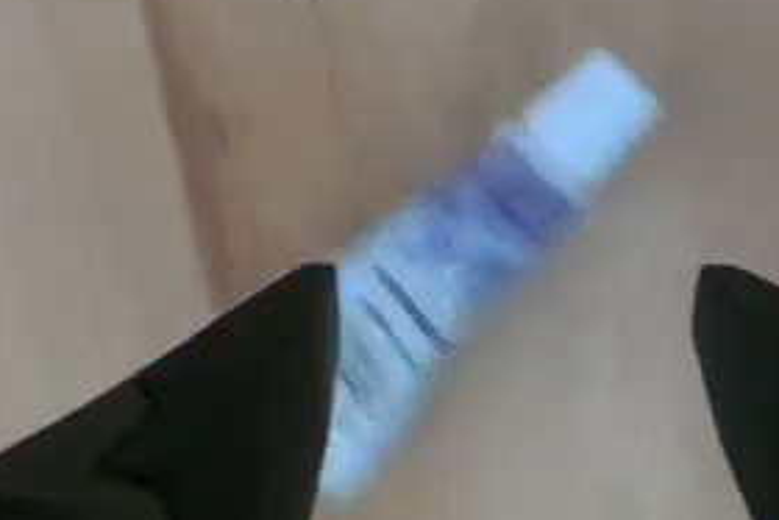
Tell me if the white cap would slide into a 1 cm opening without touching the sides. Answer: No.
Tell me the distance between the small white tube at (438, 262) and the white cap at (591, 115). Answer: Around 3.9 cm.
